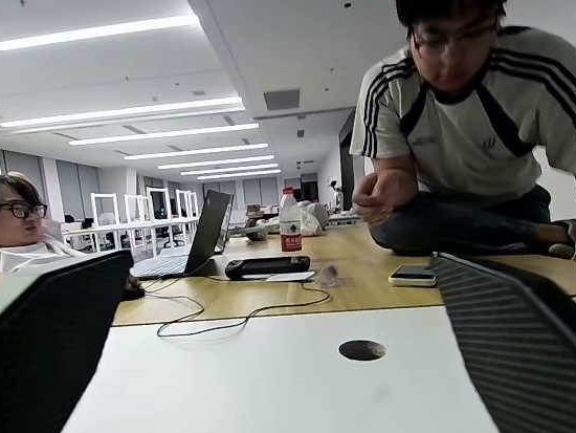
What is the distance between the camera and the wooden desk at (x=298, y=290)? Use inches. About 23.7 in
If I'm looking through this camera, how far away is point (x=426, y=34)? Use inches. About 25.7 in
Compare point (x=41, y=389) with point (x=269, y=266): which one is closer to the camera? Point (x=41, y=389)
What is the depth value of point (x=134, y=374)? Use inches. About 12.8 in
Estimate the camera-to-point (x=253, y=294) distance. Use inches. About 23.6 in
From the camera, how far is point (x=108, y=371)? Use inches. About 13.3 in
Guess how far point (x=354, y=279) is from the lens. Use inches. About 25.8 in
